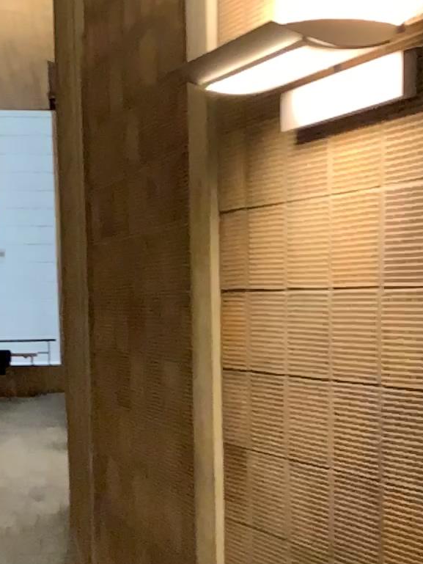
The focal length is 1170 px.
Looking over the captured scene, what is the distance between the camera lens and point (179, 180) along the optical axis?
423cm

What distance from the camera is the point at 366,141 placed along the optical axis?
3042 mm

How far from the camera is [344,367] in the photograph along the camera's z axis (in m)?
3.15

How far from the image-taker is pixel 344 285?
10.3 ft

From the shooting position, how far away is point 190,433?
13.8 feet

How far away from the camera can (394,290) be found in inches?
115

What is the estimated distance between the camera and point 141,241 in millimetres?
4640
